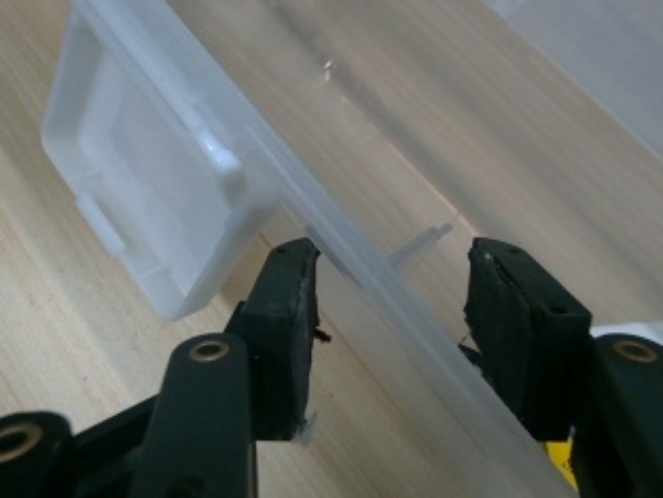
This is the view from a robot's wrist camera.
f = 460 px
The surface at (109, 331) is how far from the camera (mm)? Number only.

169

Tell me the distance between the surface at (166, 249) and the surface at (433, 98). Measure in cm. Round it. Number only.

14

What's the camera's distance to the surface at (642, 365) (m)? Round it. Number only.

0.06

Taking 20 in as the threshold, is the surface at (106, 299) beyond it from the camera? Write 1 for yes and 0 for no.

0

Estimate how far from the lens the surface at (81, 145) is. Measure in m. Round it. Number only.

0.13

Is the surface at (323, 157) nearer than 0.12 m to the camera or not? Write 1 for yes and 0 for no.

0

